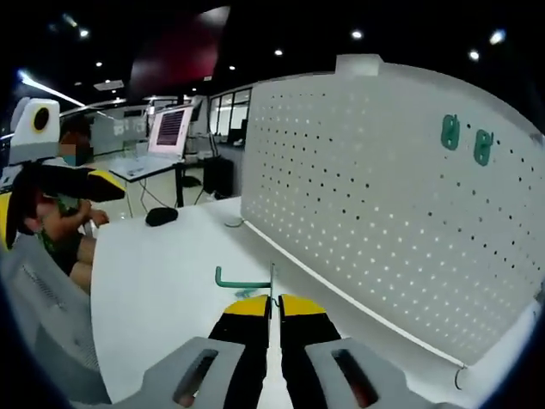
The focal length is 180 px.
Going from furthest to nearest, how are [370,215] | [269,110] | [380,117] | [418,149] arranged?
[269,110]
[370,215]
[380,117]
[418,149]

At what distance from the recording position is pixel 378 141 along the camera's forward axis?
0.21 metres

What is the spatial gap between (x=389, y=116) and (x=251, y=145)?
321 mm

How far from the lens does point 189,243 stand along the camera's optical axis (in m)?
0.38

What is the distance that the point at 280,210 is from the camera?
0.39 meters

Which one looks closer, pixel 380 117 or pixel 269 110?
pixel 380 117

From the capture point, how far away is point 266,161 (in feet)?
1.29

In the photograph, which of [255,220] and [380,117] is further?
[255,220]

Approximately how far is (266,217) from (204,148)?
4735 mm

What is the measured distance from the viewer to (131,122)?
4.09 m

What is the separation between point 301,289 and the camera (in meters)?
0.31

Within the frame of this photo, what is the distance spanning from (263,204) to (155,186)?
3125 millimetres

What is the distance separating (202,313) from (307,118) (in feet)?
1.21

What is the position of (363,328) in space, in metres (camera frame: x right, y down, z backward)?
(0.150, 0.205, -0.221)

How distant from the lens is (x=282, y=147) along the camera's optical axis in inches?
13.88

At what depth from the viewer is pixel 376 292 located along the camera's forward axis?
241mm

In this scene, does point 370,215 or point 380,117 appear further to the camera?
point 370,215

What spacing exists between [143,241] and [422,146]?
0.56 meters

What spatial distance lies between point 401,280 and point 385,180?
15.4cm

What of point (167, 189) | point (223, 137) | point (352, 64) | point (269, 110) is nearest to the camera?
point (269, 110)

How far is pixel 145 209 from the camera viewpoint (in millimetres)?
2021

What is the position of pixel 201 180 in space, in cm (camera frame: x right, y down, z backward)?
(-134.7, -47.2, -325.6)

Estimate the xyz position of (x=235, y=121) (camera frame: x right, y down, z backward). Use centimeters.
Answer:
(-112.8, -251.3, -501.2)
